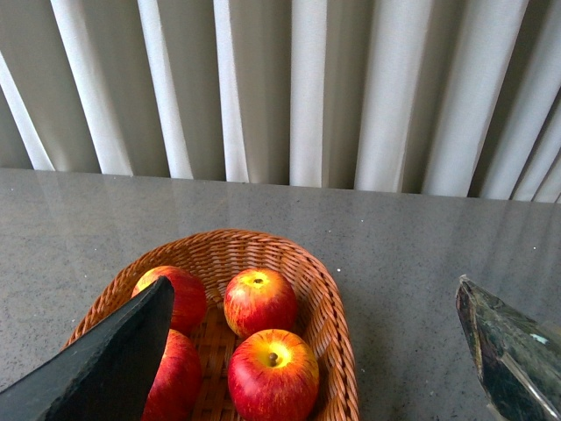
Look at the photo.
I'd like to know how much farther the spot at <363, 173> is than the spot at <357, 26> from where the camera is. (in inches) 5
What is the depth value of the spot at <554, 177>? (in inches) 24
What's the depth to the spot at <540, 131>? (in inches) 23
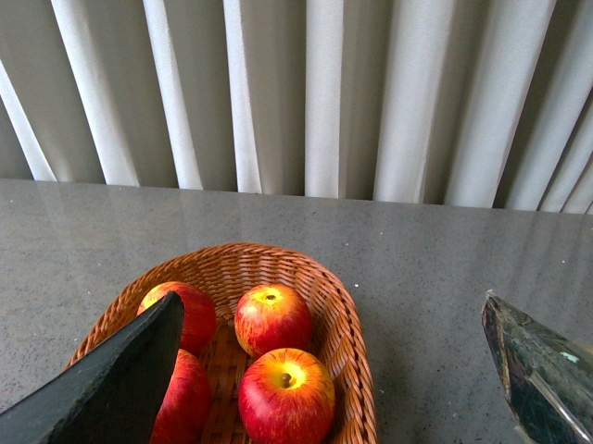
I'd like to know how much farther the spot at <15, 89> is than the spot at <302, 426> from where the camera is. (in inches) 15
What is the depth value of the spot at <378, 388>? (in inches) 14
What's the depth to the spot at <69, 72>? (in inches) 25
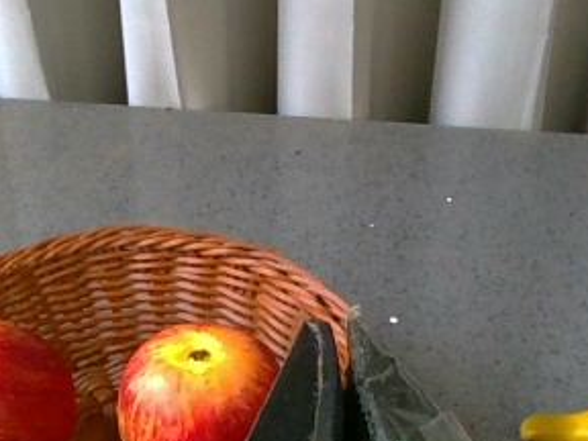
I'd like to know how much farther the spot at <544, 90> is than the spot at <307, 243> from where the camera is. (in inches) 4
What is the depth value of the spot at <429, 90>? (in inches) 27
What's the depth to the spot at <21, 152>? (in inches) 24
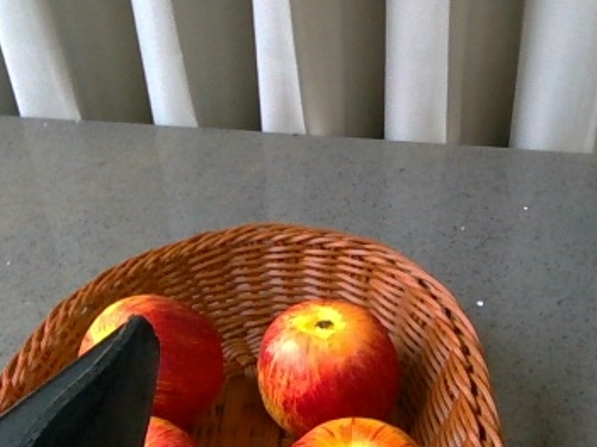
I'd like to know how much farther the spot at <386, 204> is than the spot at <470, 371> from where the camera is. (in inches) 10
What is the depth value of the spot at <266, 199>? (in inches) 24
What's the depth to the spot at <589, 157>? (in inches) 25
